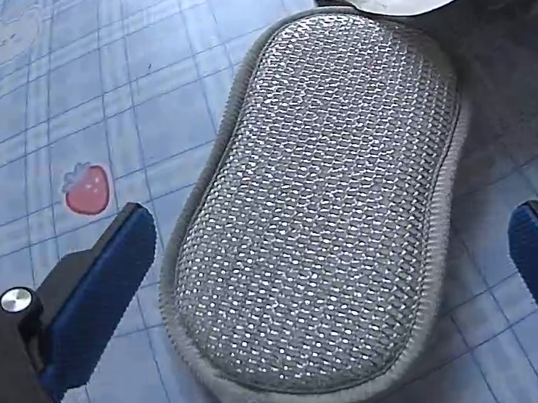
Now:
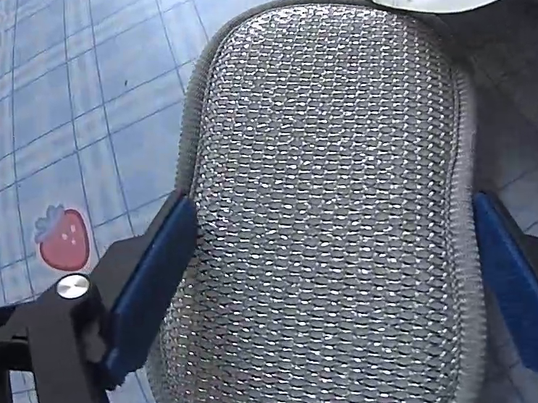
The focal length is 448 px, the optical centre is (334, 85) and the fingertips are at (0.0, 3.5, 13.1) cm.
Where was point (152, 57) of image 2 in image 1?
[172, 46]
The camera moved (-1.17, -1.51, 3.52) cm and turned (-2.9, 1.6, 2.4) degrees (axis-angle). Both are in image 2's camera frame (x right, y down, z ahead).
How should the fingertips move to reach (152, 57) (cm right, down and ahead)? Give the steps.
Match in image 1: (172, 46)
Lens distortion: large, but it mostly cancels out here
Without the rotation = (172, 46) rotated by (2.9, -1.6, -2.4) degrees = (155, 30)
Parallax in y = 30 - 57 = -27 px
Pixels from centre = 30 - 85 = -55 px
Depth = (focal length × move down - pixels from centre × move ahead) / parallax = (448 × (-1.51) - (-55) × 3.52) / (-27) = (-676.48 - (-193.6)) / (-27) = -482.88 / (-27) = 17.9 cm
Right of the camera ≈ -7.7 cm
Down from the camera ≈ -1.2 cm
From the fingertips = (right, down, depth) - fingertips = (-7.7, -1.2, 17.9) - (0.0, 3.5, 13.1) = (-7.7, -4.7, 4.8) cm
Would closing now pinch that exact spot? no
